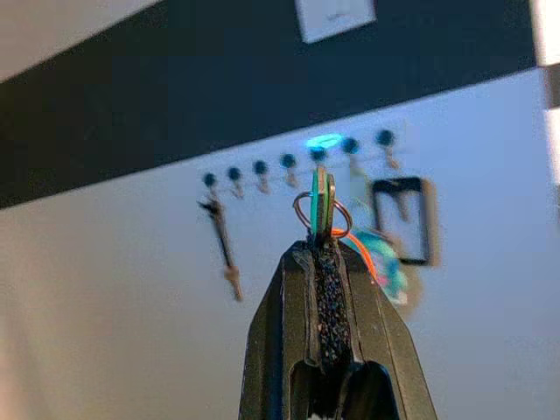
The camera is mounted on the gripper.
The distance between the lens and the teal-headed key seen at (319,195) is 102 millimeters.
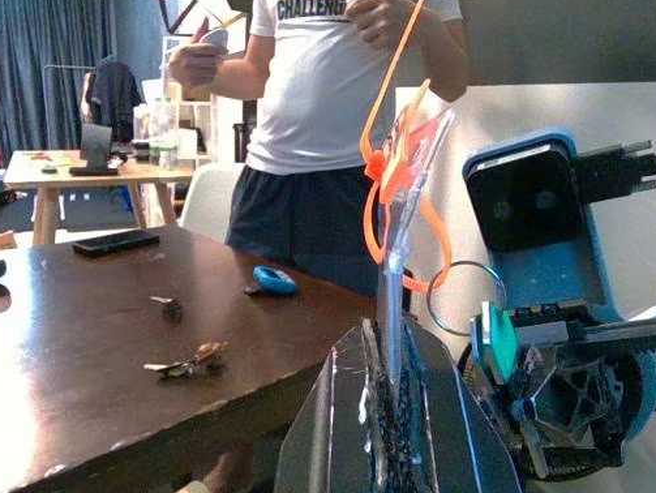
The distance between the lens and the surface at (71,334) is 665 millimeters.
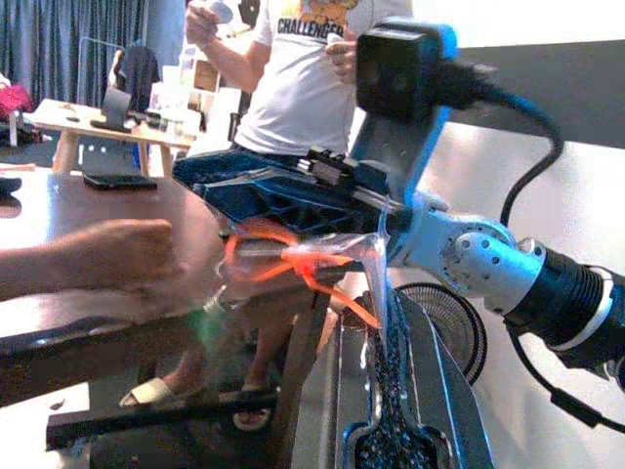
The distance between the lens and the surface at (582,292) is 241 millimeters.
